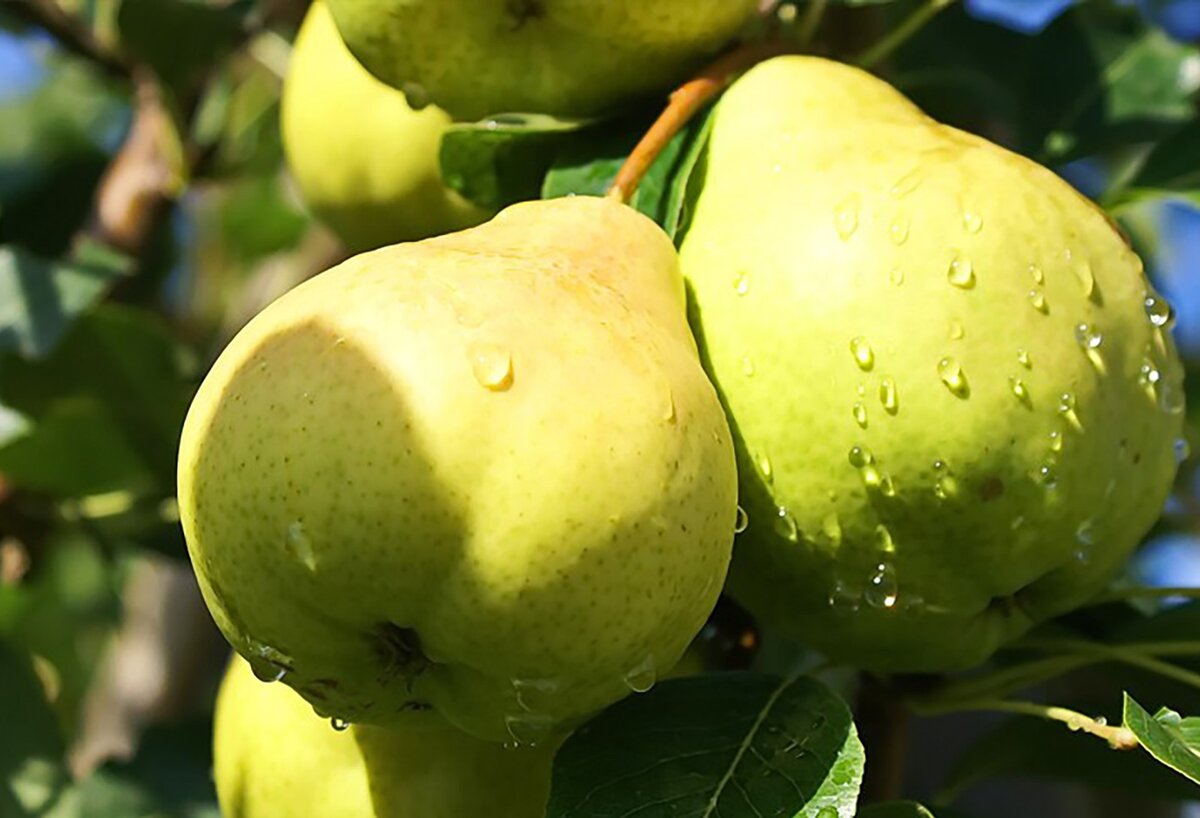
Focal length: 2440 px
<question>Estimate the camera's range to the green pear at (920, 373). Roughly is fine.</question>
<answer>34 centimetres</answer>
<question>What's the minimum gripper opening that fits around the green pear at (920, 373)? Roughly is fine.</question>
<answer>6 centimetres</answer>
<question>Please, the length of the pear stem at (685, 110)? Roughly is fine.</question>
<answer>3 centimetres</answer>
<question>From the image, estimate how long the green pear at (920, 373) really is. Roughly is fine.</question>
<answer>9 centimetres</answer>
